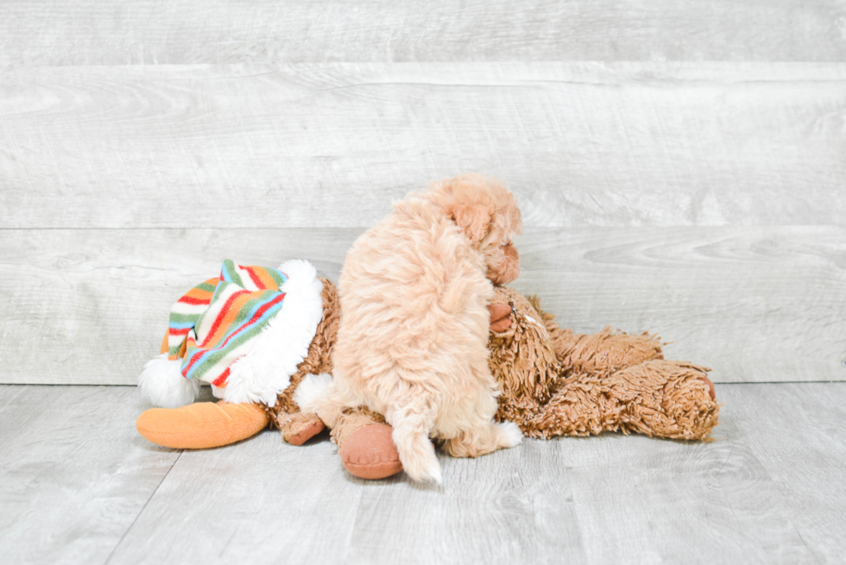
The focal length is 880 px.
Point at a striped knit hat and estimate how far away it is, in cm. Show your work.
Location: (237, 335)
Edge pixels: (146, 394), (320, 282)
Size in pixels = sqrt((320 - 146)^2 + (394 - 282)^2) = 207 px
True size ≈ 17.0 cm
Depth = focal length * true size / size in pixels = 880 * 17.0 / 207 = 72.3 cm
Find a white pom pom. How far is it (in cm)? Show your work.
Location: (167, 383)
Edge pixels: (144, 368), (193, 400)
Size in pixels = sqrt((193 - 144)^2 + (400 - 368)^2) = 59 px
True size ≈ 4.9 cm
Depth = focal length * true size / size in pixels = 880 * 4.9 / 59 = 73.1 cm
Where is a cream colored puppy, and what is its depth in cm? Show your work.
Location: (426, 322)
Edge pixels: (405, 469), (457, 177)
Size in pixels = sqrt((457 - 405)^2 + (469 - 177)^2) = 297 px
True size ≈ 21.9 cm
Depth = focal length * true size / size in pixels = 880 * 21.9 / 297 = 64.9 cm
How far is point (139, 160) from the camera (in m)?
0.784
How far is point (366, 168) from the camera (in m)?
0.781
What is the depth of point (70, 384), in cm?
83.9
